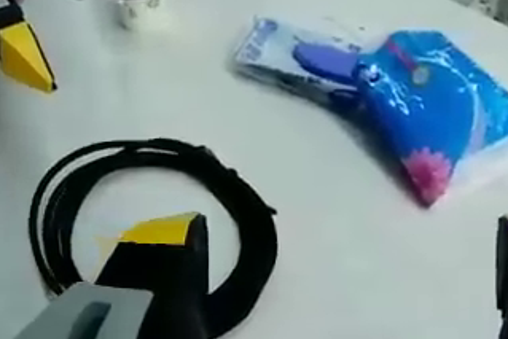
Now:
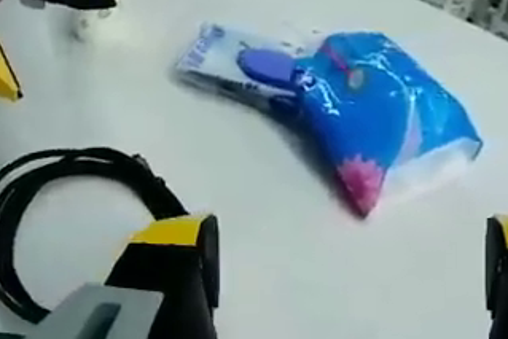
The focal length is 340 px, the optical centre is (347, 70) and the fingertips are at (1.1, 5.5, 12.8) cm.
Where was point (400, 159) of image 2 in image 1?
[469, 151]
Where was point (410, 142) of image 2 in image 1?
[476, 135]
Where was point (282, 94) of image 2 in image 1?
[343, 89]
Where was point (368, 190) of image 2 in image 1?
[435, 180]
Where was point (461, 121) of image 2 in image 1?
out of view
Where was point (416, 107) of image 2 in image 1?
[480, 103]
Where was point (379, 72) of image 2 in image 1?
[444, 69]
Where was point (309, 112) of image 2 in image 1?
[375, 106]
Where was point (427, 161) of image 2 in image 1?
[488, 154]
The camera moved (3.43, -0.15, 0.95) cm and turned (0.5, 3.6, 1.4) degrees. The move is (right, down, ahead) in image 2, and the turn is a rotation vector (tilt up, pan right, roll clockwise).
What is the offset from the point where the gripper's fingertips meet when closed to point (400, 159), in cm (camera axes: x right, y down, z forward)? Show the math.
Match in image 1: (469, 151)
Lens distortion: too large to triangulate
Estimated depth: about 20.3 cm
Right of the camera: about 3.2 cm
Down from the camera: about 5.5 cm
From the fingertips = (right, down, depth) - fingertips = (3.2, 5.5, 20.3) - (1.1, 5.5, 12.8) = (2.1, 0.0, 7.5) cm
Between the fingers? no
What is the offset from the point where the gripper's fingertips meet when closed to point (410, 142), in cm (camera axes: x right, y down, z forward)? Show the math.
Match in image 1: (476, 135)
Lens distortion: too large to triangulate
Estimated depth: about 20.8 cm
Right of the camera = (x - centre x) * depth / focal length = (410 - 347) * 20.8 / 340 = 3.9 cm
Down from the camera = (y - centre y) * depth / focal length = (142 - 70) * 20.8 / 340 = 4.4 cm
From the fingertips = (right, down, depth) - fingertips = (3.9, 4.4, 20.8) - (1.1, 5.5, 12.8) = (2.8, -1.1, 8.0) cm
Between the fingers? no
